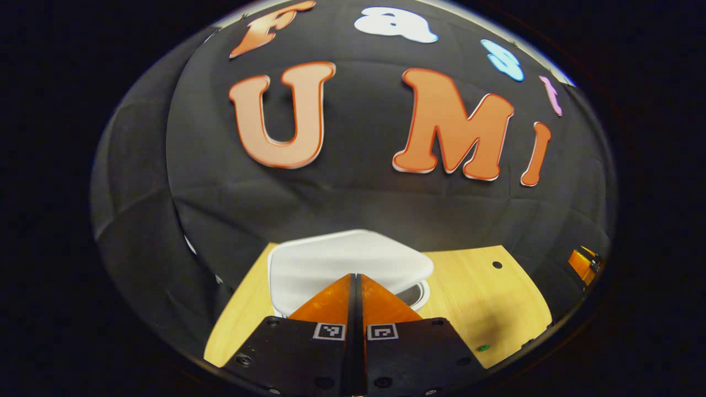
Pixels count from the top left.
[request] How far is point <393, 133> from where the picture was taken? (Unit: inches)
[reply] 15 in or so.
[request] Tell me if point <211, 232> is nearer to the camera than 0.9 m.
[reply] Yes.
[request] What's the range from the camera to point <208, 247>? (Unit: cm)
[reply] About 55 cm from the camera.
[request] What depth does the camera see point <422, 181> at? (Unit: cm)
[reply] I'd estimate 46 cm.
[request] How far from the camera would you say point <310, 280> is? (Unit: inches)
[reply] Roughly 8 in.
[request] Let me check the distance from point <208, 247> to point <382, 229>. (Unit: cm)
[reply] Roughly 73 cm.
